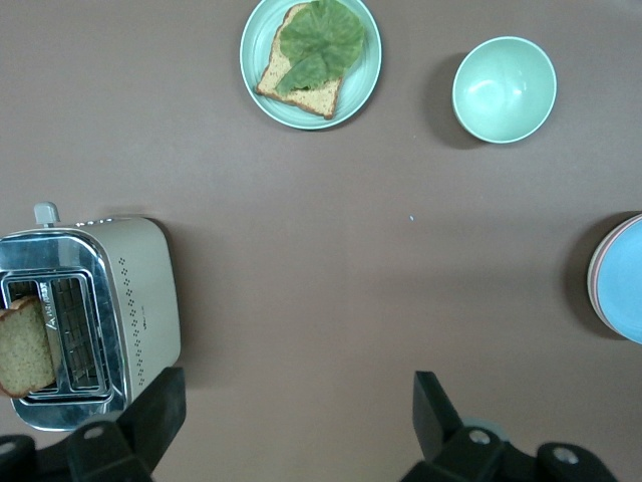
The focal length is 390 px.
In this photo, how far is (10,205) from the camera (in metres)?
0.615

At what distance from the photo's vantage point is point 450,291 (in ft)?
1.992

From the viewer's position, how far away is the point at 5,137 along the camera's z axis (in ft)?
1.964

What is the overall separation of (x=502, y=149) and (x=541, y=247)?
0.162 metres

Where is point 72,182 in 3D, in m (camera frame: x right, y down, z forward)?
(-0.395, -0.099, 0.606)

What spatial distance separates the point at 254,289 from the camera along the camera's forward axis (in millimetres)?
620

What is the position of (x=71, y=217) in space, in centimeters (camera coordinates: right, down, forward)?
(-40.2, -4.4, 61.4)

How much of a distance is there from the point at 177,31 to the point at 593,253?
0.709 m

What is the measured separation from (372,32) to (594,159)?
374mm

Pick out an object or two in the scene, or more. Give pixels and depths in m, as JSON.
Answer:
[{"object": "blue plate", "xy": [627, 281], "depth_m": 0.571}]

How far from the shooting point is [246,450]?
66.2 centimetres

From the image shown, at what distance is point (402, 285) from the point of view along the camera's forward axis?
0.609 m

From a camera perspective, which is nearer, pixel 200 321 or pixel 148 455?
pixel 148 455

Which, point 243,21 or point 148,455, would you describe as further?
point 243,21

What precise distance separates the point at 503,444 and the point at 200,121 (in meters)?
0.587

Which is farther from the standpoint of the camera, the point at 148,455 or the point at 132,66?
the point at 132,66

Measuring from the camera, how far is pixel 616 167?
570 millimetres

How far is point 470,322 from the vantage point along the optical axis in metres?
0.613
